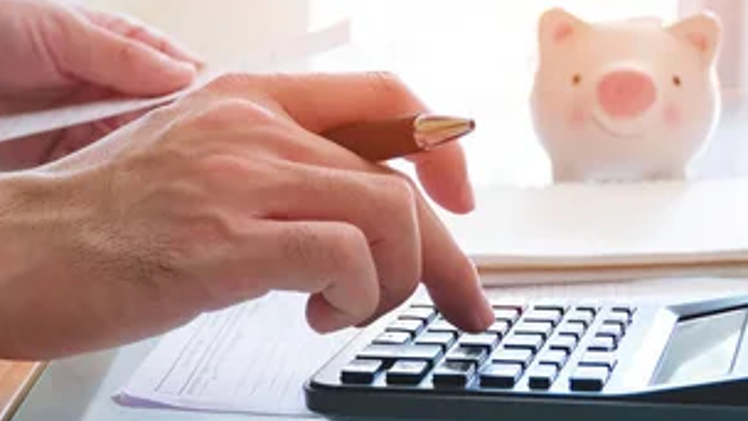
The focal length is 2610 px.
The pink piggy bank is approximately 3.4 inches in width.
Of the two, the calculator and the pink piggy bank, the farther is the pink piggy bank.
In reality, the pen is 0.5 inches wide.
